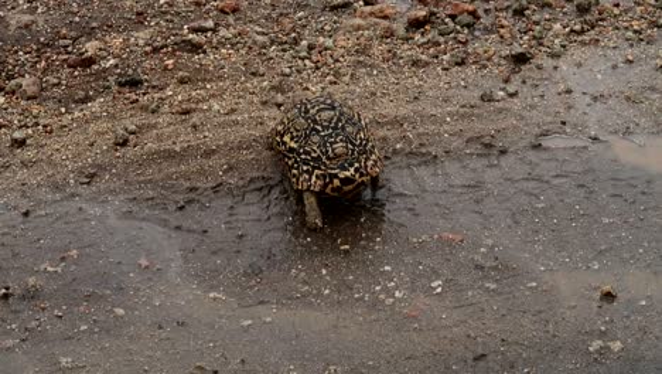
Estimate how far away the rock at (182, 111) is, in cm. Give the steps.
Endpoints: (173, 110), (195, 110)
Physical span ~ 21.5 cm
Span in the image = 195 - 173 = 22 px
Focal length ~ 960 px
Distance = focal length * physical span / span in the image = 960 * 21.5 / 22 = 938.2 cm
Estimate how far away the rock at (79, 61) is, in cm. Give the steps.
Endpoints: (66, 61), (96, 61)
Physical span ~ 30.5 cm
Span in the image = 96 - 66 = 30 px
Distance = focal length * physical span / span in the image = 960 * 30.5 / 30 = 976.0 cm
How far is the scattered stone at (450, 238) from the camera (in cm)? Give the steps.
Endpoints: (440, 236), (463, 239)
Physical span ~ 19.7 cm
Span in the image = sqrt((463 - 440)**2 + (239 - 236)**2) = 23 px
Distance = focal length * physical span / span in the image = 960 * 19.7 / 23 = 822.3 cm
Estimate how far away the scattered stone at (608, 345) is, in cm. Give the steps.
Endpoints: (588, 346), (623, 345)
Physical span ~ 25.8 cm
Span in the image = sqrt((623 - 588)**2 + (346 - 345)**2) = 35 px
Distance = focal length * physical span / span in the image = 960 * 25.8 / 35 = 707.7 cm
